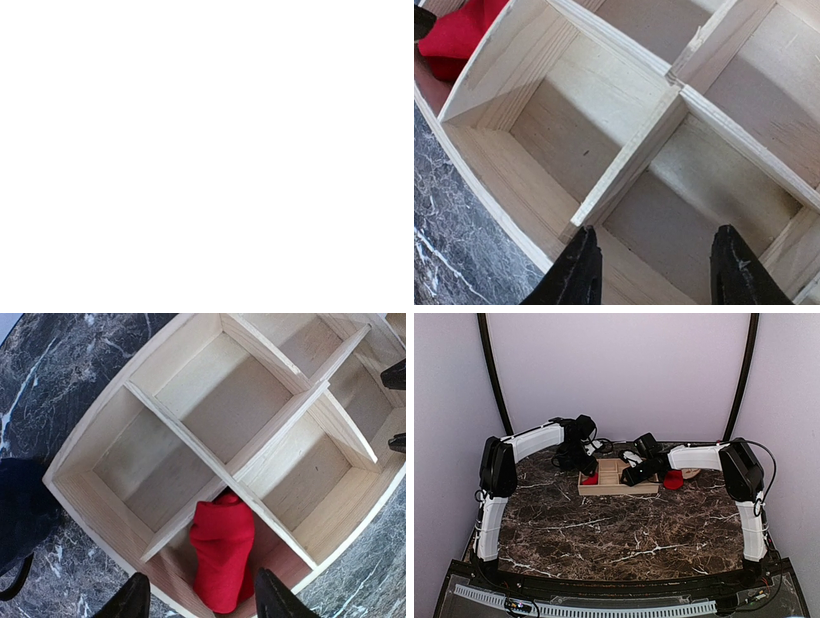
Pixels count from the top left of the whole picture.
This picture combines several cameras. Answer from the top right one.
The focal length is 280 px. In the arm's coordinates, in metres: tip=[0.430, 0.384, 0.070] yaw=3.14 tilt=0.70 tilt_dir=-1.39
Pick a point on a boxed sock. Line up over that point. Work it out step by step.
Boxed sock: pixel (466, 18)
Going straight down, the gripper lands at: (675, 215)
Gap right in the image: about -0.097 m
Gap up in the image: about 0.094 m
Image right, in the arm's axes = (cos(yaw), sin(yaw)) = (cos(3.14), sin(3.14)) = (-1.000, 0.002)
Image up, in the arm's axes = (-sin(yaw), cos(yaw)) = (-0.002, -1.000)
Move = gap right * image right + gap up * image up = -0.097 * (-1.000, 0.002) + 0.094 * (-0.002, -1.000) = (0.097, -0.094) m
New position = tip + move = (0.430, 0.384) + (0.097, -0.094) = (0.527, 0.290) m
Length of the move = sqrt(0.097^2 + (-0.094)^2) = 0.135 m
Lined up before moving (within 0.02 m)? 0.135 >= 0.02, so no
